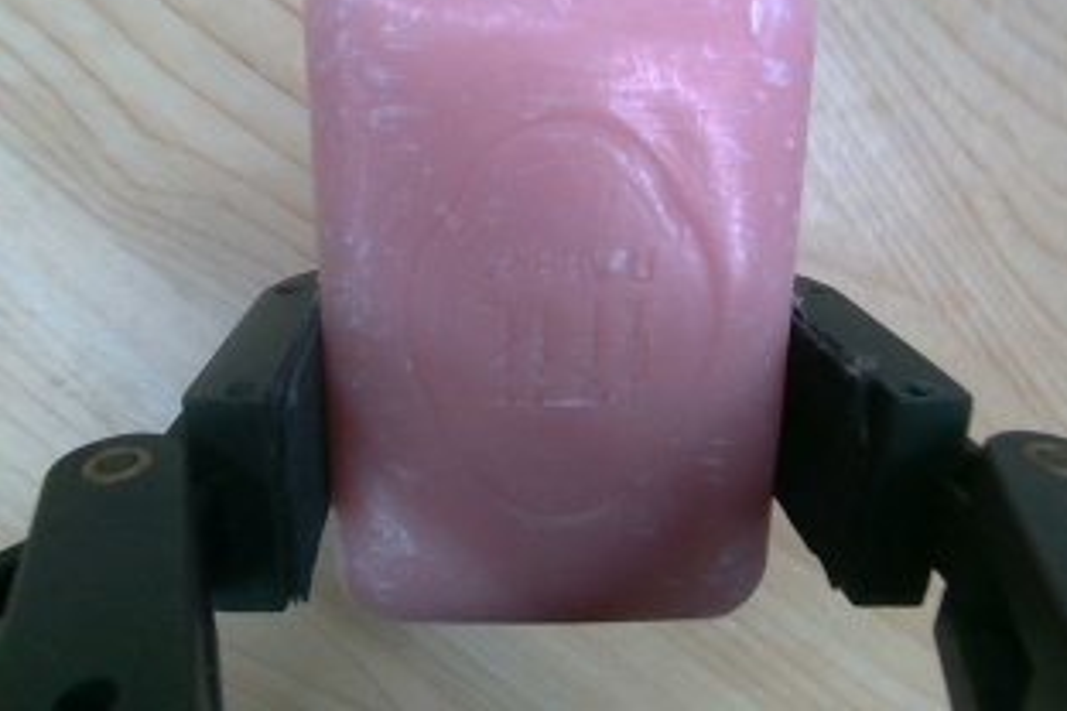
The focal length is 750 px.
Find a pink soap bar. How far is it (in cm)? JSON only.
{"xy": [559, 278], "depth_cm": 7.2}
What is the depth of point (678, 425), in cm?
7.7
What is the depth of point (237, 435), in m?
0.066
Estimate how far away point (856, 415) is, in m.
0.073
